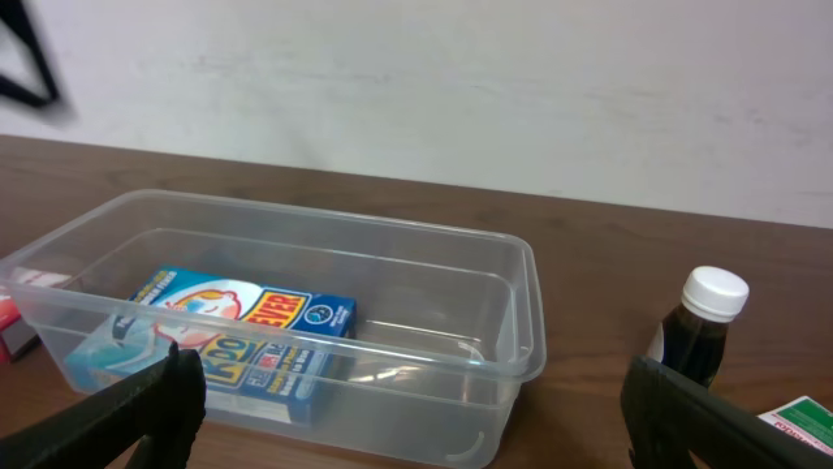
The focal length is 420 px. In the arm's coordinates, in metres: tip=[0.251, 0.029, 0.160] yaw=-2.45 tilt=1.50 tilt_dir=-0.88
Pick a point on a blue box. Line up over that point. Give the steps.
Blue box: at (247, 331)
Going straight down, the gripper lands: below the picture
Error right in the picture: about -0.083 m
Error up in the picture: about 0.093 m
Picture right, in the arm's axes = (cos(yaw), sin(yaw)) = (cos(-2.45), sin(-2.45)) = (-0.770, -0.638)
Picture up, in the arm's axes = (-sin(yaw), cos(yaw)) = (0.638, -0.770)
Move = error right * picture right + error up * picture up = -0.083 * (-0.770, -0.638) + 0.093 * (0.638, -0.770) = (0.123, -0.019) m
Target = tip + move = (0.251, 0.029) + (0.123, -0.019) = (0.374, 0.010) m
Distance to move = sqrt(0.123^2 + (-0.019)^2) = 0.124 m
Lined up to begin with (within 0.02 m)? 0.124 >= 0.02, so no
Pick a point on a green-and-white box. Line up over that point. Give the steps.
Green-and-white box: at (801, 424)
Going straight down, the gripper lands: below the picture
Error right in the picture: about 0.242 m
Error up in the picture: about 0.109 m
Picture right, in the arm's axes = (cos(yaw), sin(yaw)) = (cos(-2.45), sin(-2.45)) = (-0.770, -0.638)
Picture up, in the arm's axes = (-sin(yaw), cos(yaw)) = (0.638, -0.770)
Move = error right * picture right + error up * picture up = 0.242 * (-0.770, -0.638) + 0.109 * (0.638, -0.770) = (-0.117, -0.238) m
Target = tip + move = (0.251, 0.029) + (-0.117, -0.238) = (0.134, -0.209) m
Distance to move = sqrt((-0.117)^2 + (-0.238)^2) = 0.265 m
Lined up to begin with (within 0.02 m)? 0.265 >= 0.02, so no
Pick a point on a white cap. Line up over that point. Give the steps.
White cap: at (716, 292)
Going straight down, the gripper lands: below the picture
Error right in the picture: about 0.171 m
Error up in the picture: about 0.127 m
Picture right, in the arm's axes = (cos(yaw), sin(yaw)) = (cos(-2.45), sin(-2.45)) = (-0.770, -0.638)
Picture up, in the arm's axes = (-sin(yaw), cos(yaw)) = (0.638, -0.770)
Move = error right * picture right + error up * picture up = 0.171 * (-0.770, -0.638) + 0.127 * (0.638, -0.770) = (-0.051, -0.207) m
Target = tip + move = (0.251, 0.029) + (-0.051, -0.207) = (0.200, -0.178) m
Distance to move = sqrt((-0.051)^2 + (-0.207)^2) = 0.213 m
Lined up to begin with (within 0.02 m)? 0.213 >= 0.02, so no
